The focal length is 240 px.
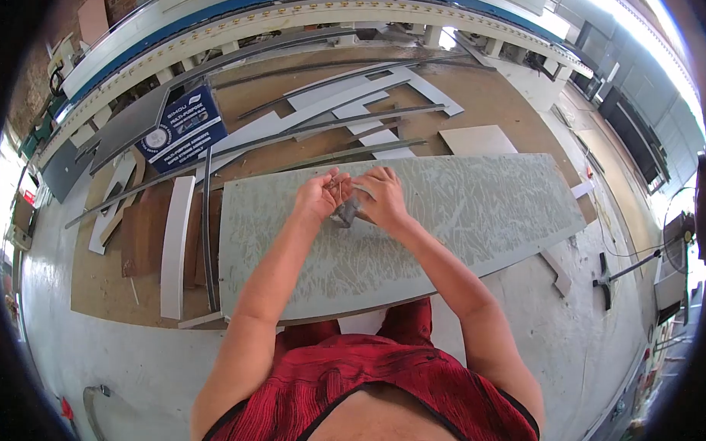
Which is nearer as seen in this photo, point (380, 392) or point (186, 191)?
point (380, 392)

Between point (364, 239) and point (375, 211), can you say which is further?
point (364, 239)

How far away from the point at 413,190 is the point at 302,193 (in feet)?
1.007

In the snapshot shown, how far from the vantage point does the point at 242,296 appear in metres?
0.317

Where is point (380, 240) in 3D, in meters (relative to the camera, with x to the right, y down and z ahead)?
(0.062, 0.045, 0.525)

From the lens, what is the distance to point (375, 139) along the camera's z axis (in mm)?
686

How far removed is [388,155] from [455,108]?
0.403m

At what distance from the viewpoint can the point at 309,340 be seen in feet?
1.624

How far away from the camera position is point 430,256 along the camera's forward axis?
1.192 feet

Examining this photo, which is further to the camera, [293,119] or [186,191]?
[293,119]

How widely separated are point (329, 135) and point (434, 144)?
0.338 meters

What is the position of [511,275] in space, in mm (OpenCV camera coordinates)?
(936, 339, 1147)

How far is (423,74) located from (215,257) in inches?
44.70

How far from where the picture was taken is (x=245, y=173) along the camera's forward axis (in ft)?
2.158

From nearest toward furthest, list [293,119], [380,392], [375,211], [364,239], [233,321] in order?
[380,392]
[233,321]
[375,211]
[364,239]
[293,119]

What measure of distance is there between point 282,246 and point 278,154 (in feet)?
1.369

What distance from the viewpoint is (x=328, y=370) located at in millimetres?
240

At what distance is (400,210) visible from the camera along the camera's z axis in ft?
1.291

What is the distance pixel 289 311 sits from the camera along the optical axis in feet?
1.451

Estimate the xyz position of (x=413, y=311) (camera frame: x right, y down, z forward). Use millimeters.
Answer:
(162, 247, 589)

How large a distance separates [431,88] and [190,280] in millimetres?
1076

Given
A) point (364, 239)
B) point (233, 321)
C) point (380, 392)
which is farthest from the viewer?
point (364, 239)

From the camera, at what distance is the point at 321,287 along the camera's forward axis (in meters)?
0.469
